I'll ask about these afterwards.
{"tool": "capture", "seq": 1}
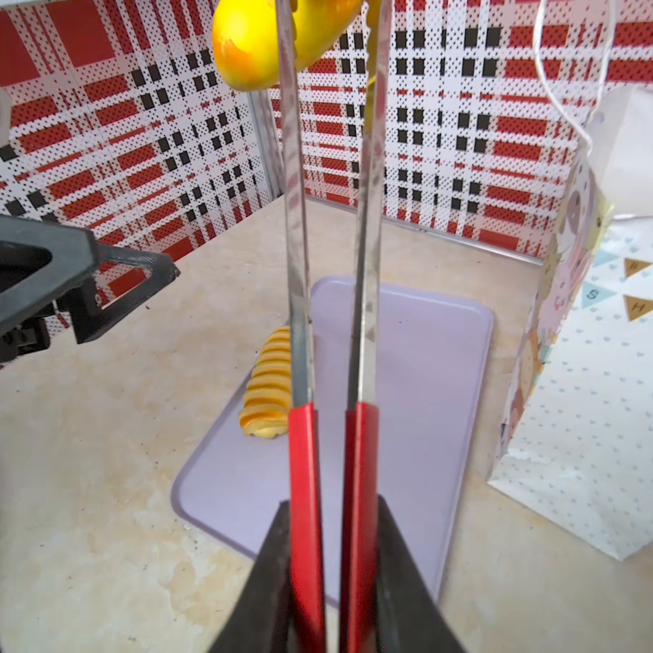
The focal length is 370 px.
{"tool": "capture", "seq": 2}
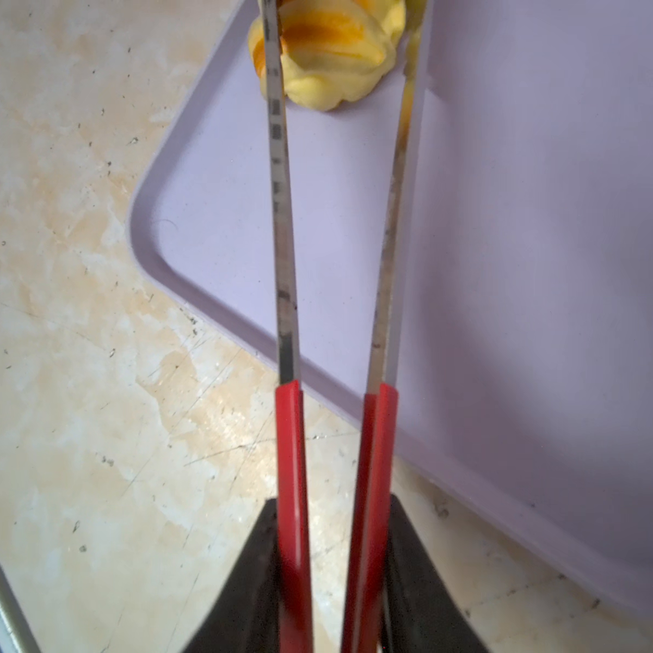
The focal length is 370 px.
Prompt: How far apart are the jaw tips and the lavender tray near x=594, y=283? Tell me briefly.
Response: I estimate 12.4 centimeters.

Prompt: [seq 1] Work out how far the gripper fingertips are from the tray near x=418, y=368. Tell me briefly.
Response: Around 37.2 centimeters, I'd say.

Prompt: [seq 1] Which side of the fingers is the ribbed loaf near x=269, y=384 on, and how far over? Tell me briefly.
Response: Roughly 6.5 centimeters to the left for the ribbed loaf near x=269, y=384.

